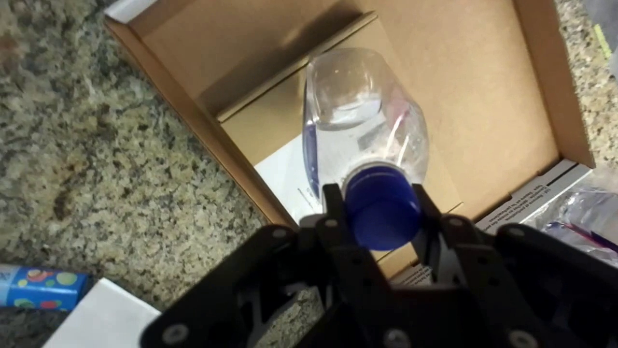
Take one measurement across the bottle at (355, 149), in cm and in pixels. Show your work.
Physical span ~ 7.1 cm
Opposite edges: (303, 149), (428, 149)
Apparent span = 428 - 303 = 125 px
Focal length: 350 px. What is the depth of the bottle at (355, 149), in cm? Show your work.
Distance = focal length * physical span / apparent span = 350 * 7.1 / 125 = 19.9 cm
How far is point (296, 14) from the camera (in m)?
0.305
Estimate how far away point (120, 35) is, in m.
0.258
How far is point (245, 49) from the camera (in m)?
0.304
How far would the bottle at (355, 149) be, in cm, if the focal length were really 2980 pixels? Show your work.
Distance = focal length * physical span / apparent span = 2980 * 7.1 / 125 = 169.3 cm
